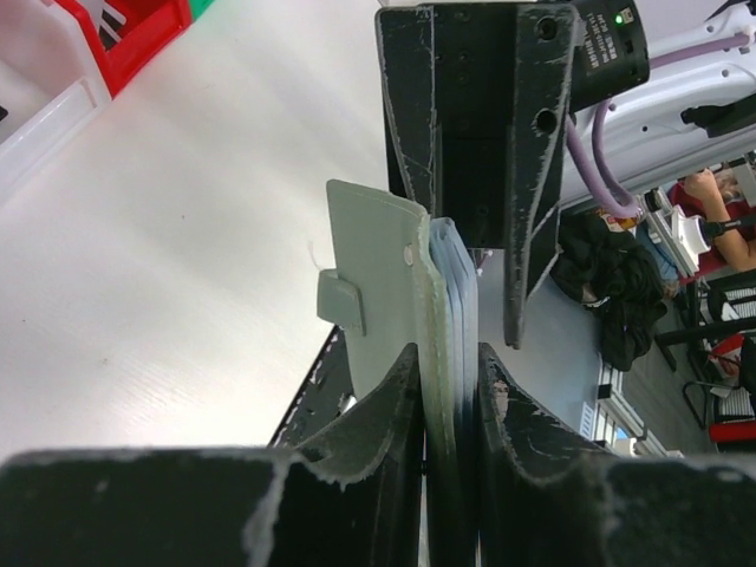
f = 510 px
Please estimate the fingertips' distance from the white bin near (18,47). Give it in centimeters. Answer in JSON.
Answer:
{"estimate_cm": 40.0}
